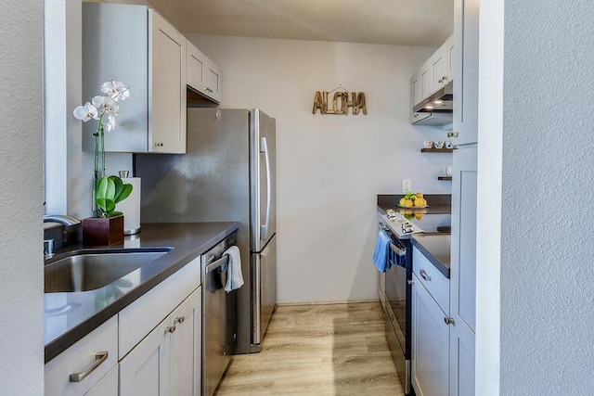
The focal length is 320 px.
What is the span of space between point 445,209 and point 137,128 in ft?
8.24

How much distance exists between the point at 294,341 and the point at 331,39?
8.57 ft

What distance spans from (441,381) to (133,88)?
6.67 feet

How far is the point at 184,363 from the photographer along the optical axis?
4.47ft

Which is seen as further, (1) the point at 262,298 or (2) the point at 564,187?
(1) the point at 262,298

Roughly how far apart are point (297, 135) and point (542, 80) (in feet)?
8.16

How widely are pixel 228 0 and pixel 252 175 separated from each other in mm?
1281

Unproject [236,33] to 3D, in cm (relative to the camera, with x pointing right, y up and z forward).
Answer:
(-55, 148, 289)

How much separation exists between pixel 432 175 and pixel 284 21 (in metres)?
1.94

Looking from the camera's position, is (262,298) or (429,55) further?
(429,55)

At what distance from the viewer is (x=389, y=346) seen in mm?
2256

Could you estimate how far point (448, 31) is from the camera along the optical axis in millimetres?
2721

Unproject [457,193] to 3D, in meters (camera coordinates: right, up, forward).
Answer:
(0.61, 0.02, 1.22)

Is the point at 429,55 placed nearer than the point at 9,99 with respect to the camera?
No

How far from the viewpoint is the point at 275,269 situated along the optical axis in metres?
2.95

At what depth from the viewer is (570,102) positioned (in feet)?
2.07

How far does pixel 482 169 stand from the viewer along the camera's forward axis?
693 mm

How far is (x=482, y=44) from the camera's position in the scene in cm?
69

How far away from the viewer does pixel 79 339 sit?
2.35 feet

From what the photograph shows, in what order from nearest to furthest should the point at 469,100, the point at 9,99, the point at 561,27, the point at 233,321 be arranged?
the point at 9,99 < the point at 561,27 < the point at 469,100 < the point at 233,321

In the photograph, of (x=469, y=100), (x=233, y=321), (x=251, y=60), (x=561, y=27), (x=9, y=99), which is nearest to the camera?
(x=9, y=99)

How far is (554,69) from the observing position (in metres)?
0.62

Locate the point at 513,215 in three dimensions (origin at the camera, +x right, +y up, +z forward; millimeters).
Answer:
(419, -34, 622)
